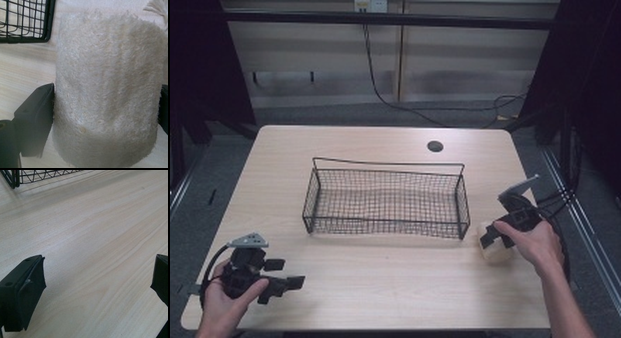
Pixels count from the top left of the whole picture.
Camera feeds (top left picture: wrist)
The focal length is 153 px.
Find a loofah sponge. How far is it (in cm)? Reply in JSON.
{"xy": [107, 91], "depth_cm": 6.7}
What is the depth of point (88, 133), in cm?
7.1
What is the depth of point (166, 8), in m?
0.105
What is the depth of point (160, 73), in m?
0.072
